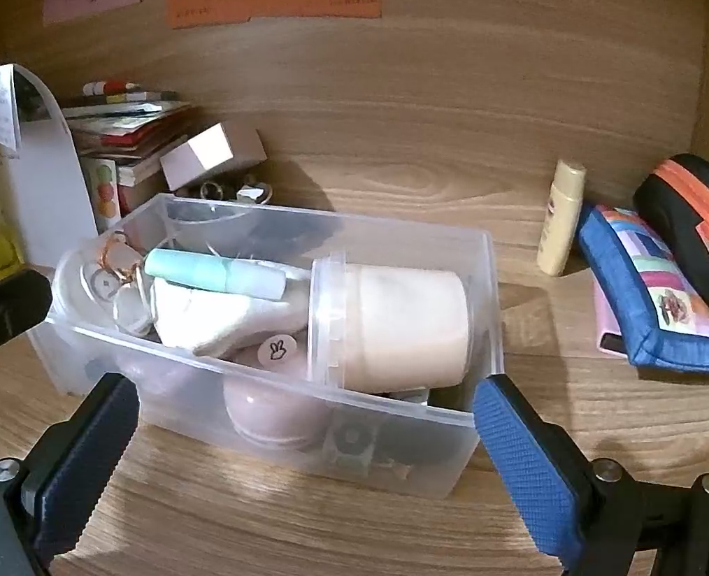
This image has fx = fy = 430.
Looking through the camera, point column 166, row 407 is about 210 millimeters away.
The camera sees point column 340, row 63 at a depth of 349 millimeters.
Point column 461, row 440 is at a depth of 166 millimeters.
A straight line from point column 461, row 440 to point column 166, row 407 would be 150 millimeters long.
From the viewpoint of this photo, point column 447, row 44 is 324 millimeters away.
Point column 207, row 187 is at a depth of 356 millimeters.
